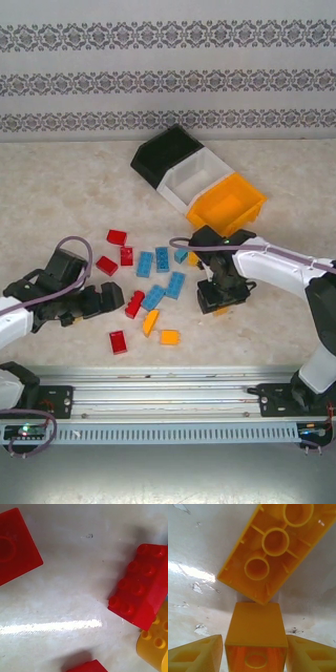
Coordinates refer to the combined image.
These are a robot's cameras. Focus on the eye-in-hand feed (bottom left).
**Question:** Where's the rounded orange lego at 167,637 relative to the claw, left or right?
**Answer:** Hmm, right.

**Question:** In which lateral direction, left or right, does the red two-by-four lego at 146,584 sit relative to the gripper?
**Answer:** My answer: right.

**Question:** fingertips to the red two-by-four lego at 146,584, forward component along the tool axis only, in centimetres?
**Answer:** 6.0 centimetres.

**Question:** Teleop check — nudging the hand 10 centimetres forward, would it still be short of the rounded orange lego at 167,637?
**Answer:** no

